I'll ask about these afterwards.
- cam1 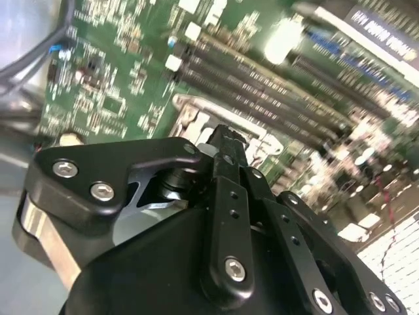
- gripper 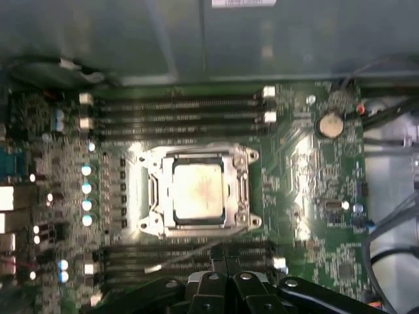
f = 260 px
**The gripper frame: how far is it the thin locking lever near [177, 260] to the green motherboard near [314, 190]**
I'd say 12.9 cm.

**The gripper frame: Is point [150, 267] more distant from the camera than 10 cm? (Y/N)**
Y

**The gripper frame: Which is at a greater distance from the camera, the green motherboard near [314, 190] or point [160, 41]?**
The green motherboard near [314, 190] is farther.

